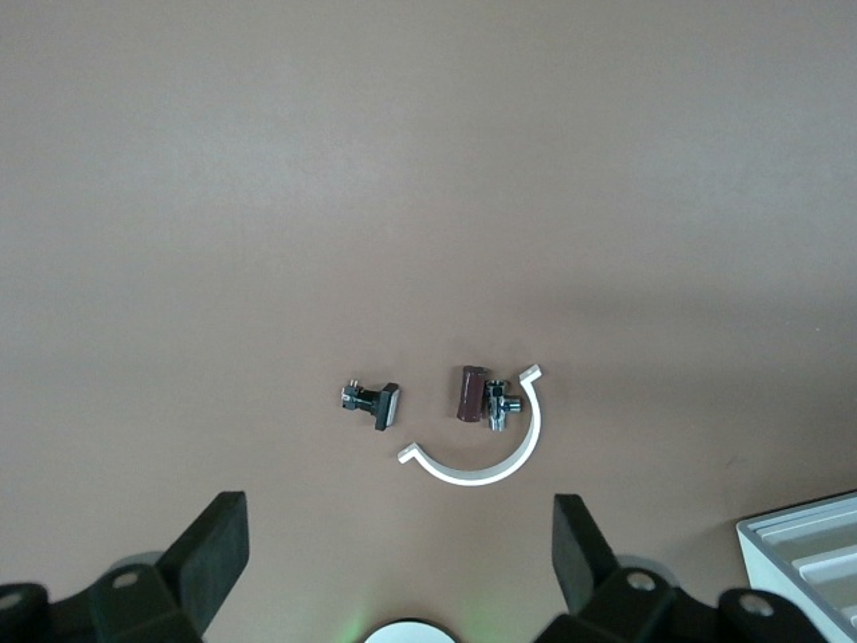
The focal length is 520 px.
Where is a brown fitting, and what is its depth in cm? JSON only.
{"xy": [469, 397], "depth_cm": 60.1}
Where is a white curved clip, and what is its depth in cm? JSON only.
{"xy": [520, 456], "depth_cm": 61.5}
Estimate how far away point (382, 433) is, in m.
0.634
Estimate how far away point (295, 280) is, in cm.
59.9
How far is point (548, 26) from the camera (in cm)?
53.8
